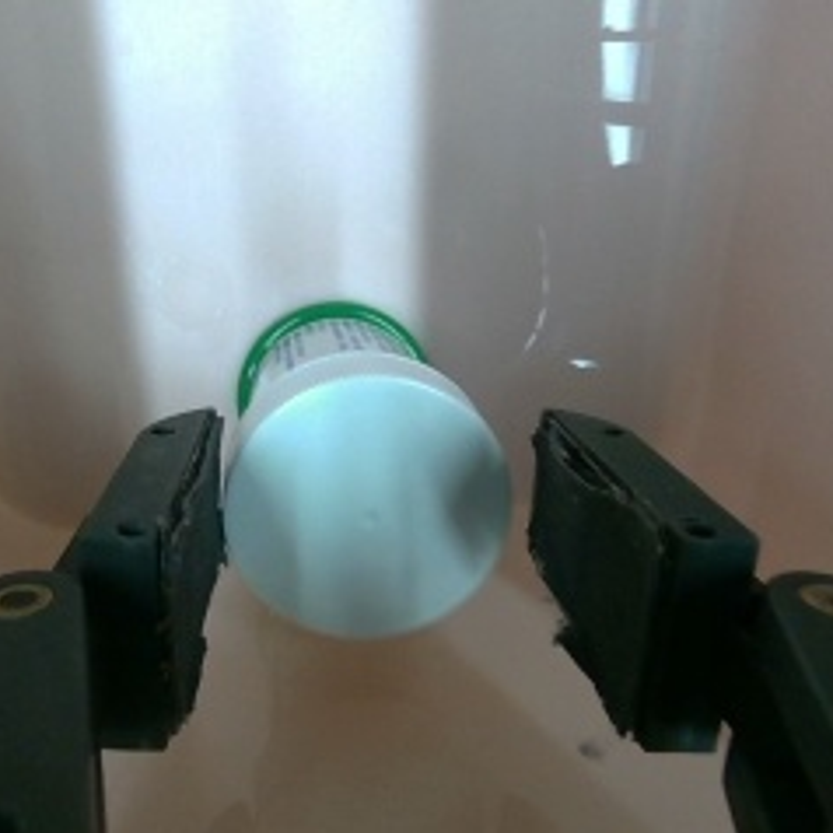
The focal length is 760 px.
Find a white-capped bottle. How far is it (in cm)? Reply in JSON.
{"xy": [365, 509], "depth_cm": 8.2}
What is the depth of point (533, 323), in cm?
15.2
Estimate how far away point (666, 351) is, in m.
0.155
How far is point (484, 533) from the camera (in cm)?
8.4
